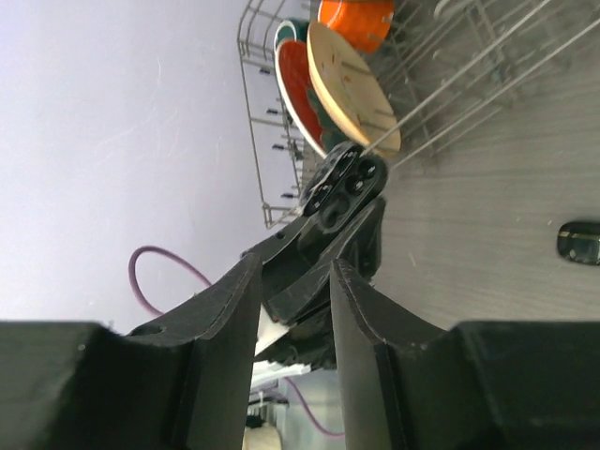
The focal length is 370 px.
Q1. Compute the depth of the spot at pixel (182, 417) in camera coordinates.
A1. Roughly 6.0 centimeters from the viewpoint.

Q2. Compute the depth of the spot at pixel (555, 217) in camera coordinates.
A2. Roughly 40.5 centimeters from the viewpoint.

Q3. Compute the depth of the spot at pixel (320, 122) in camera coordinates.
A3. Roughly 51.0 centimeters from the viewpoint.

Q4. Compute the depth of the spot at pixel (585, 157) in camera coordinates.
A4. Roughly 38.2 centimeters from the viewpoint.

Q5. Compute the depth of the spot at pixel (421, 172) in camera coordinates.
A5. Roughly 55.3 centimeters from the viewpoint.

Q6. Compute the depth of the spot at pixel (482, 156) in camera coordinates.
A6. Roughly 47.4 centimeters from the viewpoint.

